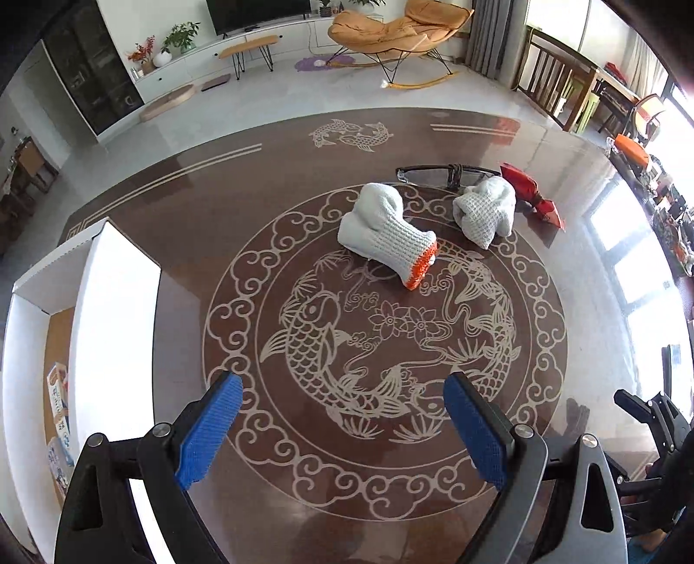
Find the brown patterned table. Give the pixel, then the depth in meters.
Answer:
(303, 477), 0.176 meters

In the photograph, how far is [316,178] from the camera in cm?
28.6

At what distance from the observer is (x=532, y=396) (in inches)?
7.24

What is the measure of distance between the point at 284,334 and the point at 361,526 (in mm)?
177

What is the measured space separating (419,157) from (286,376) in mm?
296

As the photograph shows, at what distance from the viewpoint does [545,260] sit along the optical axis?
0.761 ft

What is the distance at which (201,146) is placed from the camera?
33.9 centimetres

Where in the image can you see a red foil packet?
(531,191)

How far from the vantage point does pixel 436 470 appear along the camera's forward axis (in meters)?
0.171

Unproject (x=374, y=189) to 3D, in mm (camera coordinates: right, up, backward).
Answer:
(30, 97, -221)

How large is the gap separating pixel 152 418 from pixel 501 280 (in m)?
0.365

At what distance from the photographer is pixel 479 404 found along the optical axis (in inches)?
3.13

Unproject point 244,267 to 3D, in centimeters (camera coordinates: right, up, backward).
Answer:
(-9.4, 3.1, -24.7)

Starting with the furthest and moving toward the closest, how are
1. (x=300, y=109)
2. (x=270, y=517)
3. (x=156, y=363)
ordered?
1. (x=300, y=109)
2. (x=156, y=363)
3. (x=270, y=517)

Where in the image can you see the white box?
(116,277)

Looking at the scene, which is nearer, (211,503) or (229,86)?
(211,503)

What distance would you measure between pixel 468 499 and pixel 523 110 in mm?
2297

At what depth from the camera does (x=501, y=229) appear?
0.212 metres

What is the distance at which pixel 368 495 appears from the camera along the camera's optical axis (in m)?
0.167

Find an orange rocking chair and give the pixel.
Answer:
(390, 31)

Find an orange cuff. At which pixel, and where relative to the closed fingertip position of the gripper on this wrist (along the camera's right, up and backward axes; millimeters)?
(420, 270), offset (65, 58, -76)

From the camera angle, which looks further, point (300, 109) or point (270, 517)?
point (300, 109)
